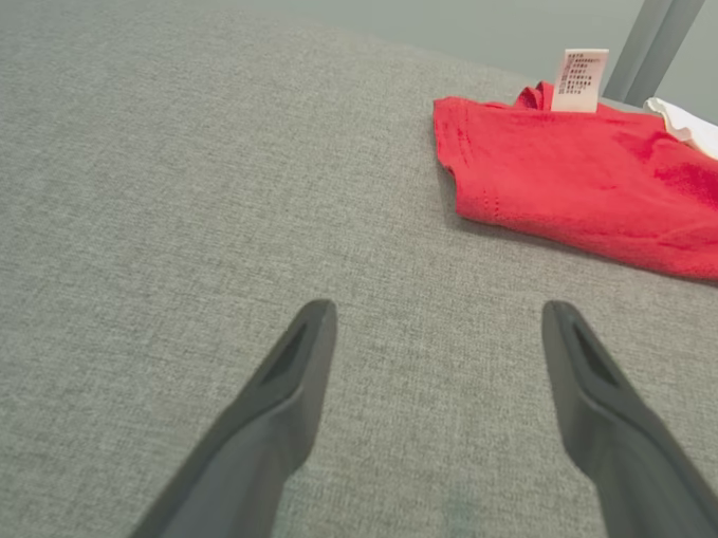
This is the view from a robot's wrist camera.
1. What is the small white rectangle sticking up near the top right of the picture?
A label with printed text
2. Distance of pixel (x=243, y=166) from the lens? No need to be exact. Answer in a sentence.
The depth of pixel (x=243, y=166) is 23 centimetres.
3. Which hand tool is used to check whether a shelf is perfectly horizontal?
A spirit level
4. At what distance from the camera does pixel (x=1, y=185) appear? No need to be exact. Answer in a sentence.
The distance from the camera to pixel (x=1, y=185) is 21 centimetres.
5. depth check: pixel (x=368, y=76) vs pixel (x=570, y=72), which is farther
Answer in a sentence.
Between pixel (x=368, y=76) and pixel (x=570, y=72), the more distant from the lens is pixel (x=368, y=76).
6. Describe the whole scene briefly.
A red garment lies loosely folded on a flat grey surface at the upper right, with a white tag standing up from it and something white beside it at the edge. Two dark grey gripper fingers reach in from the bottom, with nothing between them. A grey post shows in the top right corner.
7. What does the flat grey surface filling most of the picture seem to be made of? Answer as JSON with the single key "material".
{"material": "fabric"}
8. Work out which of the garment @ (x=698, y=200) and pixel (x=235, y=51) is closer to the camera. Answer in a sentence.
For the garment @ (x=698, y=200) versus pixel (x=235, y=51), closer to the camera is the garment @ (x=698, y=200).
